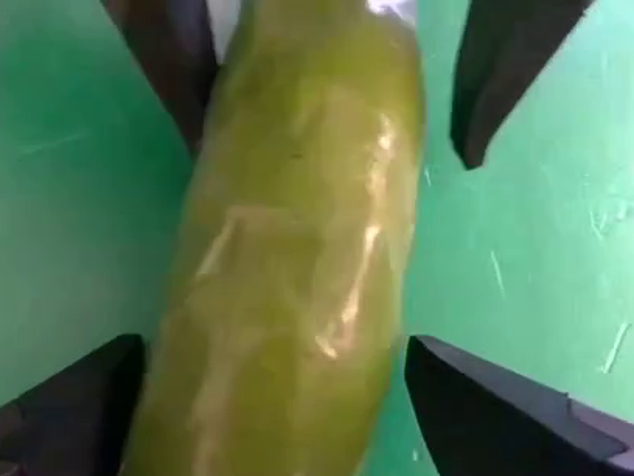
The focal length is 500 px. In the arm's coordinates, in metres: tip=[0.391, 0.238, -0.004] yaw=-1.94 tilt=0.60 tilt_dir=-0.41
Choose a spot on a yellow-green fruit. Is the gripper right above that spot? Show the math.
Yellow-green fruit: at (277, 347)
Spot straight below the gripper: (291, 367)
Offset right in the image ≈ -0.007 m
Offset up in the image ≈ 0.001 m
Image right, in the arm's axes = (cos(yaw), sin(yaw)) = (cos(-1.94), sin(-1.94)) = (-0.361, -0.933)
Image up, in the arm's axes = (-sin(yaw), cos(yaw)) = (0.933, -0.361)
Move = offset right × image right + offset up × image up = -0.007 × (-0.361, -0.933) + 0.001 × (0.933, -0.361) = (0.003, 0.006) m
Goal = tip + move = (0.391, 0.238) + (0.003, 0.006) = (0.394, 0.244) m
Length of the move = √(0.003² + 0.006²) = 0.007 m
Lined up (within 0.02 m)? 0.007 < 0.02, so yes
